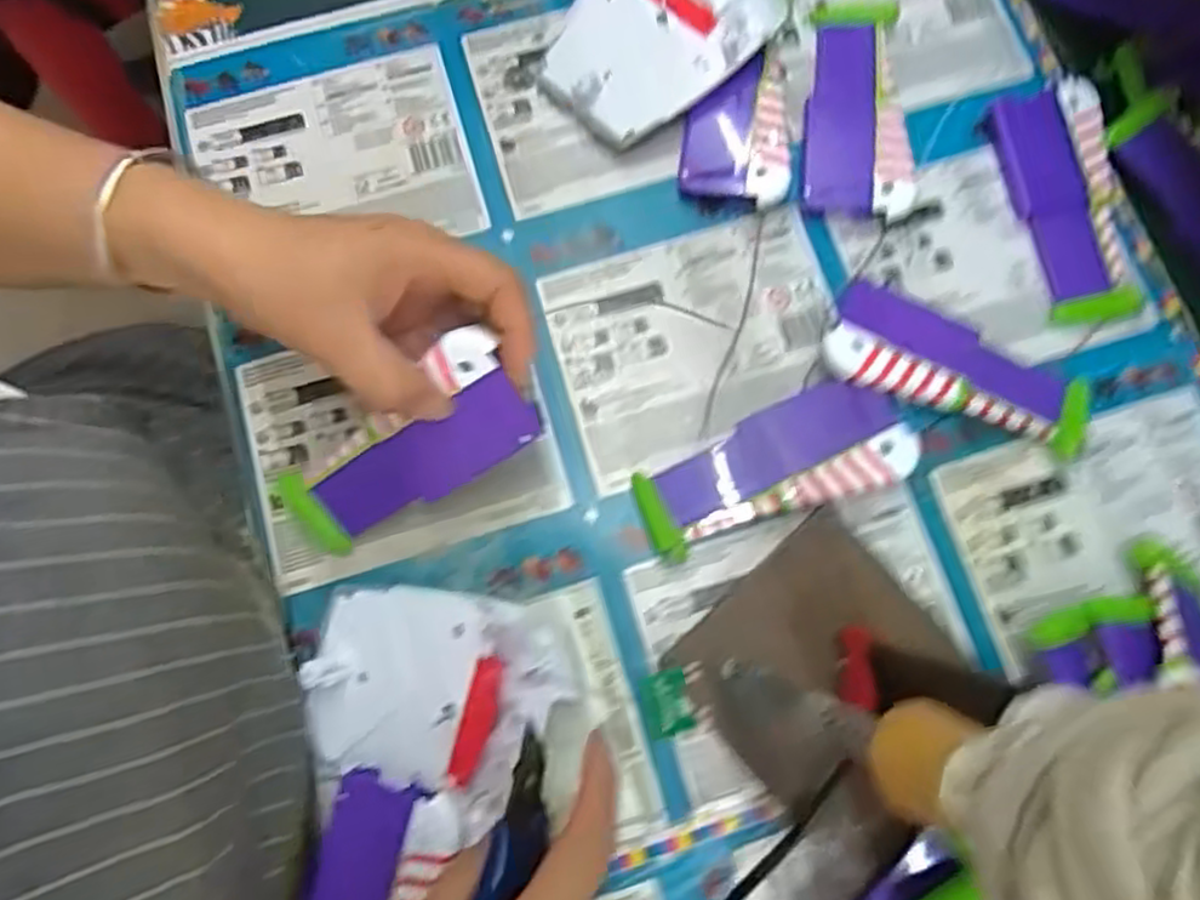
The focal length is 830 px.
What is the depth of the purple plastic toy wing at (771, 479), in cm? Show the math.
Opposite edges: (637, 509), (904, 415)
Real size ≈ 12.6 cm
Size in the image = √((904 - 637)² + (509 - 415)²) = 283 px
Depth = focal length · real size / size in the image = 830 · 12.6 / 283 = 37.0 cm
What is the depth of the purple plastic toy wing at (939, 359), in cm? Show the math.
Opposite edges: (835, 321), (1089, 419)
Real size ≈ 12.4 cm
Size in the image = √((1089 - 835)² + (419 - 321)²) = 272 px
Depth = focal length · real size / size in the image = 830 · 12.4 / 272 = 37.8 cm
